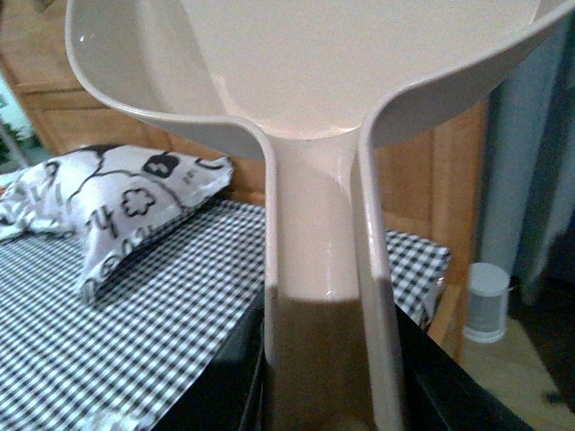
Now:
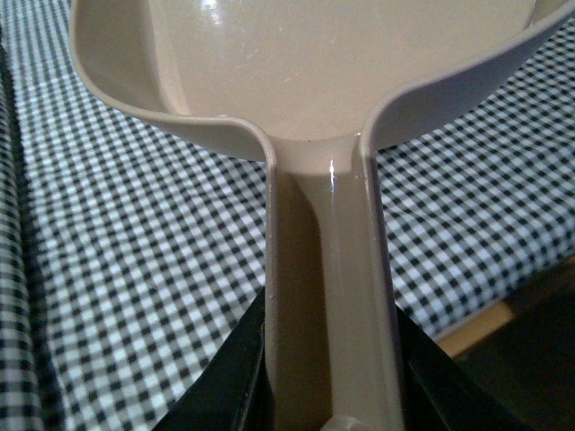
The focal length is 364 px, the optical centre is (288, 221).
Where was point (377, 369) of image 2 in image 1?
on the gripper
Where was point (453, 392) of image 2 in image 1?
on the gripper
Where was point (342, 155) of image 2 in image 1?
moved
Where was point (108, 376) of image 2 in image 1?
out of view
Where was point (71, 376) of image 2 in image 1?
out of view
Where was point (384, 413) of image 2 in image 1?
on the gripper
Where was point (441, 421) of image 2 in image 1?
on the gripper
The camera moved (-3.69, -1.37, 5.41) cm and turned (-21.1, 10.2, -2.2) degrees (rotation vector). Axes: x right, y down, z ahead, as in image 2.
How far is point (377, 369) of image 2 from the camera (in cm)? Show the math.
Same point in image 1: it moves with the camera, so can't triangulate
Depth ≈ 7.4 cm
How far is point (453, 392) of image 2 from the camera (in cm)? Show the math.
Same point in image 1: it moves with the camera, so can't triangulate
Depth ≈ 6.5 cm
